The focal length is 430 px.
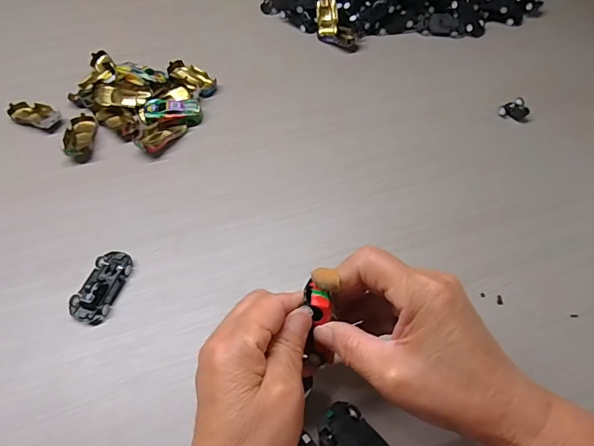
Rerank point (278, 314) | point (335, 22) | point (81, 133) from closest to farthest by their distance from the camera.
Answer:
point (278, 314) < point (81, 133) < point (335, 22)

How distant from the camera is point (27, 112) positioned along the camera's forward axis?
0.498 meters

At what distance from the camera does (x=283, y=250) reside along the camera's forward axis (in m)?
0.389

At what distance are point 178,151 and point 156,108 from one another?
2.47 inches

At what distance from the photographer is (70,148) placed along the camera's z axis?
1.456 feet

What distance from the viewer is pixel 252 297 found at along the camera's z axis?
0.273 meters

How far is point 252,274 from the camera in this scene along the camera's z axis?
0.373 m

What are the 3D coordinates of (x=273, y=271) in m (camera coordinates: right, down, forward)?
(-0.021, 0.043, 0.375)

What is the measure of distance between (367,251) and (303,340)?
0.068 meters

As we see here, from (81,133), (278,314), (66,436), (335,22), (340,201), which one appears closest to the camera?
(278,314)

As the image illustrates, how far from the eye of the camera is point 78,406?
31.2 centimetres

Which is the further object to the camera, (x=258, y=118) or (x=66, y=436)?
(x=258, y=118)

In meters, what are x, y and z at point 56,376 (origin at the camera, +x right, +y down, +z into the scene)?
(-0.184, 0.118, 0.325)

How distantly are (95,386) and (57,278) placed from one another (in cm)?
11.2

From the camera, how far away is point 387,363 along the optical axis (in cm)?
23.0

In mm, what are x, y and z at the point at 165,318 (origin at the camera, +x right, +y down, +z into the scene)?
(-108, 79, 350)

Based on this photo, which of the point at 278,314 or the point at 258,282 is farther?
the point at 258,282

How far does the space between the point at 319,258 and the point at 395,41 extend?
1.199 feet

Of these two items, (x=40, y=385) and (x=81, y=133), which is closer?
(x=40, y=385)

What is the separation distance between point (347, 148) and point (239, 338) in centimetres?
30.3

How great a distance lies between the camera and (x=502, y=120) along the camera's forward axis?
0.496 m

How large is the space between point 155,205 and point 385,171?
0.796ft

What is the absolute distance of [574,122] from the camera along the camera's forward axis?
48.4cm
